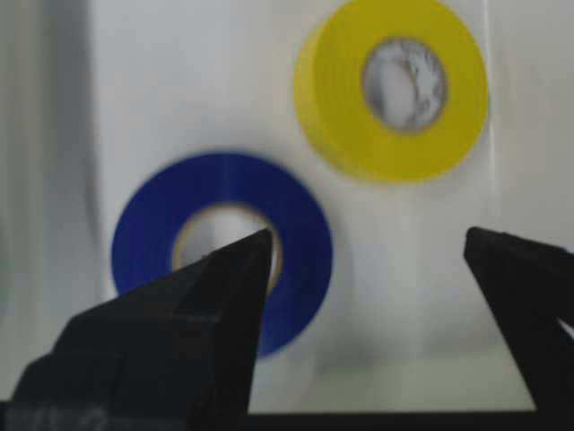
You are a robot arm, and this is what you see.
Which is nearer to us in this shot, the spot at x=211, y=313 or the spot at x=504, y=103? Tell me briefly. The spot at x=211, y=313 is closer to the camera.
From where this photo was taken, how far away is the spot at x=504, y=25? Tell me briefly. Depth: 0.249 m.
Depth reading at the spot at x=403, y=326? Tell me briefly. Around 0.238 m.
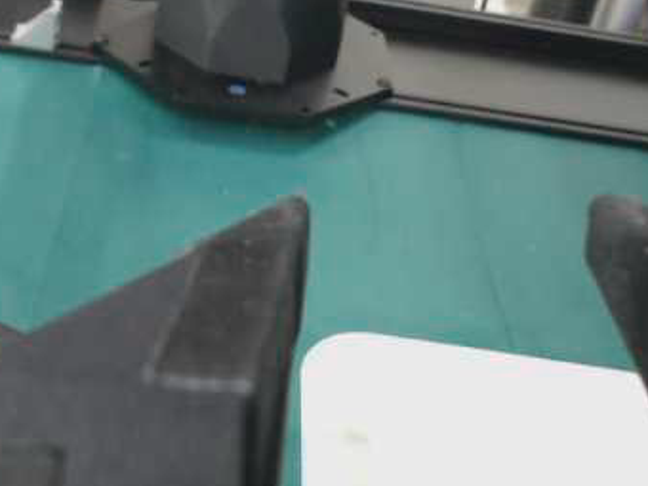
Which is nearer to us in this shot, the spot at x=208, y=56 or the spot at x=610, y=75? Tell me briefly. The spot at x=208, y=56 is closer to the camera.
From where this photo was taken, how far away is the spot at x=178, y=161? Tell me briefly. Depth: 0.741 m.
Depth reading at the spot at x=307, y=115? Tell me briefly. Around 0.790 m.
